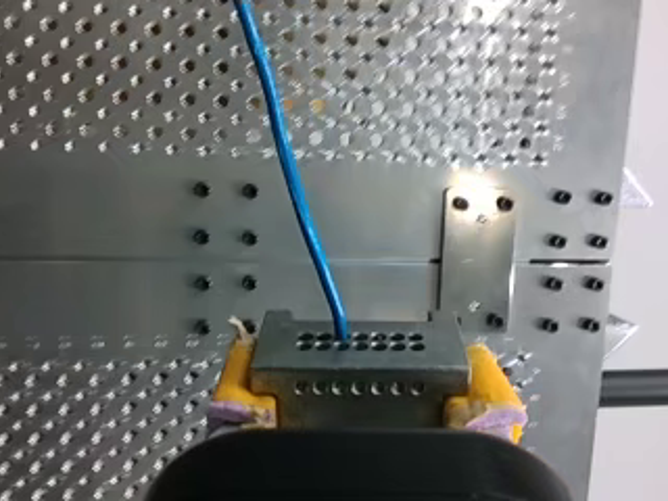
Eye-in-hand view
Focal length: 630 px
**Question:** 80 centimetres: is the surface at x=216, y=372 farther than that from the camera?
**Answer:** no

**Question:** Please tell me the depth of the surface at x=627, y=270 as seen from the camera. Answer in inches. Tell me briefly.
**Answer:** The range from the camera to the surface at x=627, y=270 is 18 inches.

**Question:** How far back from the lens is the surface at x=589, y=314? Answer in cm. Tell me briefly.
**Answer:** Relative to the camera, the surface at x=589, y=314 sits at a depth of 44 centimetres.

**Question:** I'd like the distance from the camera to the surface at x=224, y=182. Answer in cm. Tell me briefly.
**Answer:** In camera coordinates, the surface at x=224, y=182 has a depth of 40 centimetres.

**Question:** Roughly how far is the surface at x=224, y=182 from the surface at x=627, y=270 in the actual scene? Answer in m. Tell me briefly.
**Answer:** As the crow flies, the surface at x=224, y=182 to the surface at x=627, y=270 is 0.30 metres.

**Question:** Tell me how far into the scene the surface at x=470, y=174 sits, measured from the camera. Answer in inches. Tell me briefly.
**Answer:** From where the picture was taken, the surface at x=470, y=174 is about 16 inches away.

